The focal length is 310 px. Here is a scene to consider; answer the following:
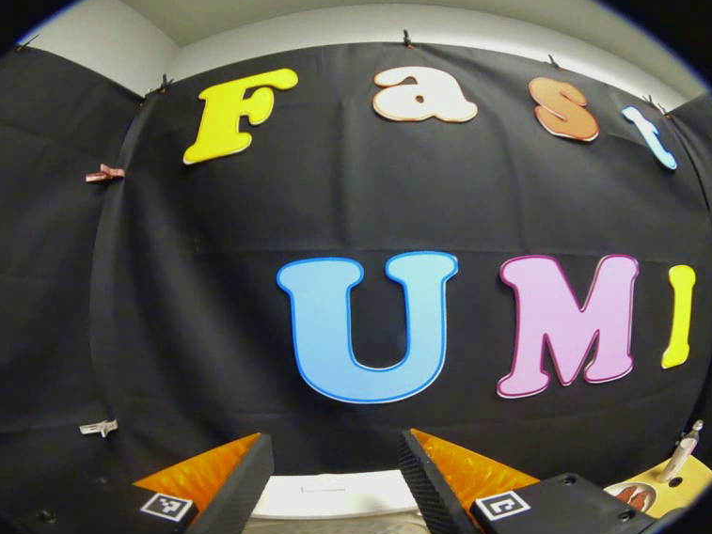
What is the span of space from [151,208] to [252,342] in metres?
0.437

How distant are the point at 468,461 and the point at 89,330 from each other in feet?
2.581

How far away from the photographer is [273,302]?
0.541 m

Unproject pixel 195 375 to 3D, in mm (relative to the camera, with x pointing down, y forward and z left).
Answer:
(250, 518, 331)

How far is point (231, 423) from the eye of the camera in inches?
19.67

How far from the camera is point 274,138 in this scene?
594mm

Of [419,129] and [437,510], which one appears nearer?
[437,510]

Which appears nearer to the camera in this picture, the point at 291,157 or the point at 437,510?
the point at 437,510

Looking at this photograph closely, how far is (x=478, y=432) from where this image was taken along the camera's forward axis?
47.0 centimetres

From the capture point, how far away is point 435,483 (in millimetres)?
79

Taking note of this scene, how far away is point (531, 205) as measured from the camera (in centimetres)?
52.5

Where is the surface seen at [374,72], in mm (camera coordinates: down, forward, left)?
(-571, 621, -63)

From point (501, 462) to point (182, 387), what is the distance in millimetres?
712

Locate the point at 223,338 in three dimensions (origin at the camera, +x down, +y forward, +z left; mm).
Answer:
(157, 533, 260)

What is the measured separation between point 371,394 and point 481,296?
28.4cm

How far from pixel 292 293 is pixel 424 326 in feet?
0.822

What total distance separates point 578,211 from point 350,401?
64.6 centimetres

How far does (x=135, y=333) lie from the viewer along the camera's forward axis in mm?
530

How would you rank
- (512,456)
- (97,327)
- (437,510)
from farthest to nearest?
(97,327) → (512,456) → (437,510)

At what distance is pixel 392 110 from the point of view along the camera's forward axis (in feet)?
1.929

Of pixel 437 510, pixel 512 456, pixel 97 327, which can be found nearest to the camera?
pixel 437 510

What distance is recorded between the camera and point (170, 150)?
0.604 meters

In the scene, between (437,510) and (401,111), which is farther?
(401,111)
